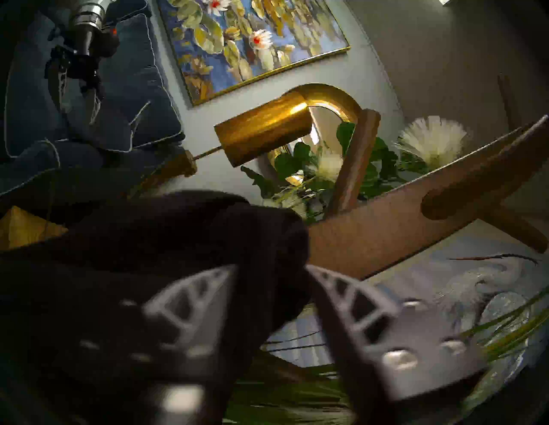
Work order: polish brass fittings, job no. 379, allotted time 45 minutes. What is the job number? Job no. 379
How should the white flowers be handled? Gently, without crushing the petals.
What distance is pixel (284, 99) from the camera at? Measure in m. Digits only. 0.899
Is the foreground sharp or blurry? Blurry
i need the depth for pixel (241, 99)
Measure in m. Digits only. 1.417
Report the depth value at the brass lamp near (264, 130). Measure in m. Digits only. 0.901
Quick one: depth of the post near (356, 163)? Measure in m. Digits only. 0.210
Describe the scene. A tilted view from a gripper's camera shows a room with a dark blue cushioned seat, a floral painting and a shiny gold-coloured lamp-like object. White flowers with green leaves sit near a piece of wooden furniture, and a dark, blurry shape fills the foreground. Part of another robot arm hangs at the upper left.
